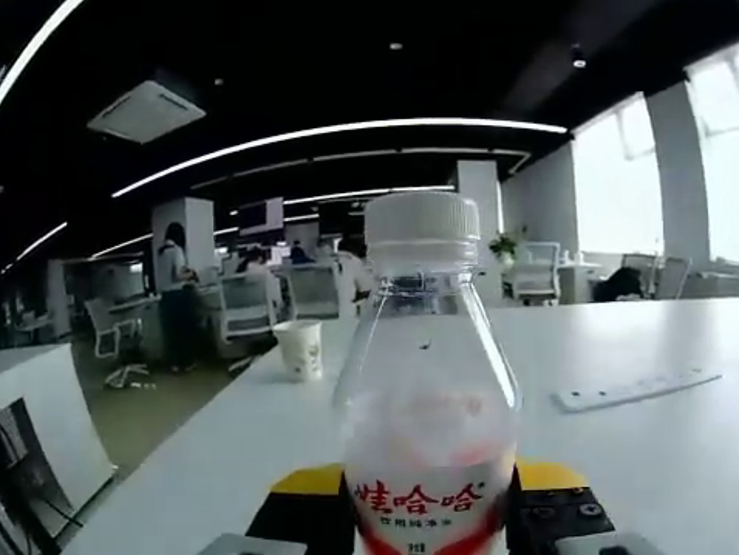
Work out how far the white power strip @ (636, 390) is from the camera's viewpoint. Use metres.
Looks like 0.28 m.

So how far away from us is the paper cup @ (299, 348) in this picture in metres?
Estimated at 0.45 m.

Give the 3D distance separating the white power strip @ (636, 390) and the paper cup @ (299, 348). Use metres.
The distance is about 0.46 m.

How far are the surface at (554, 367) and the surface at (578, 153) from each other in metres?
Approximately 4.46 m.

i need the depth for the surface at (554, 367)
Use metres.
Roughly 0.40 m from the viewpoint.

